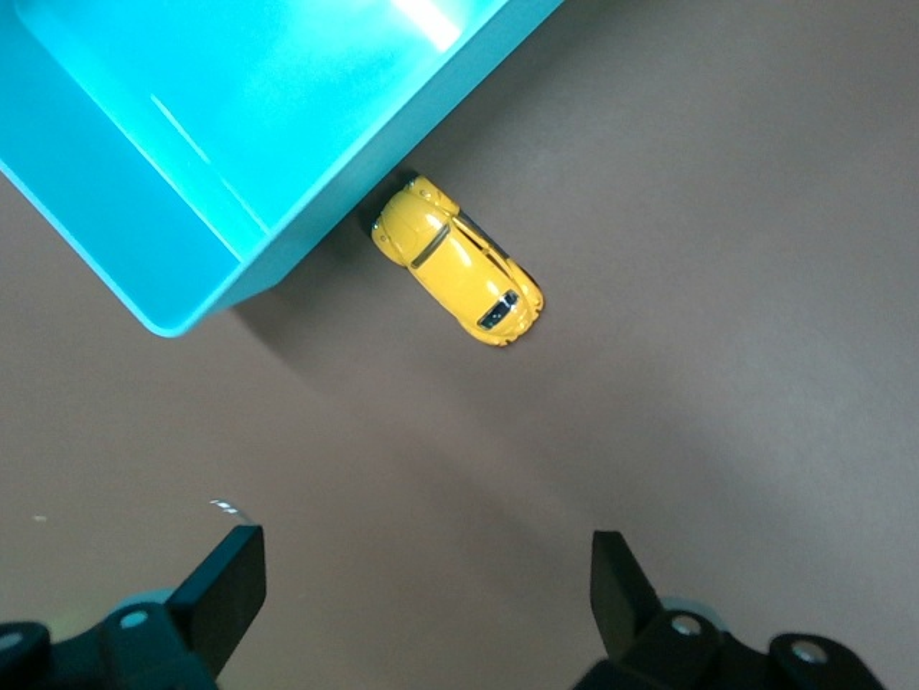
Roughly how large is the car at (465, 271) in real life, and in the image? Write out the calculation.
Actual size ≈ 10.6 cm
Endpoints: (389, 200), (527, 330)
Size in pixels = √((527 − 389)² + (330 − 200)²) = 190 px
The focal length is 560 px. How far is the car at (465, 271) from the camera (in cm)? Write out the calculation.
Depth = focal length × actual size / size in pixels = 560 × 10.6 / 190 = 31.2 cm
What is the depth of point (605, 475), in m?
0.348
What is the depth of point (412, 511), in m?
0.369
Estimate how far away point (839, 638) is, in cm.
35.4
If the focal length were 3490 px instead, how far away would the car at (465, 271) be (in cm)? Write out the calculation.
Depth = focal length × actual size / size in pixels = 3490 × 10.6 / 190 = 194.7 cm
